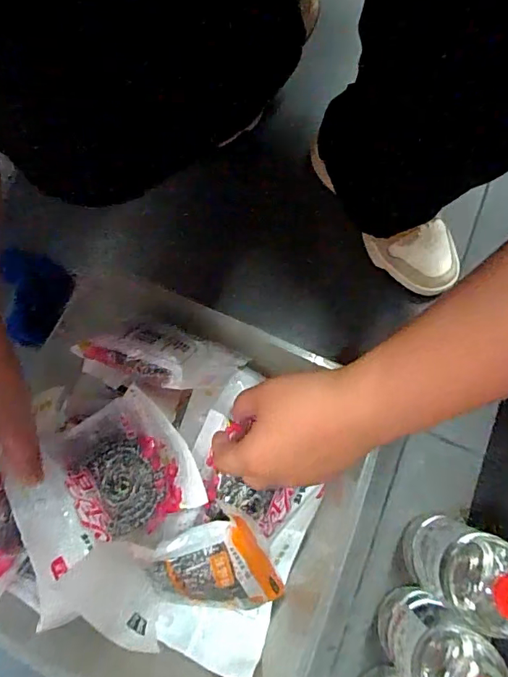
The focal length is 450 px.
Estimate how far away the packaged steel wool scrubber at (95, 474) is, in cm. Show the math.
Edge pixels: (19, 531), (183, 438)
True span ≈ 16.0 cm
Span in the image = sqrt((183 - 19)^2 + (531 - 438)^2) = 189 px
Depth = focal length * true span / span in the image = 450 * 16.0 / 189 = 38.1 cm
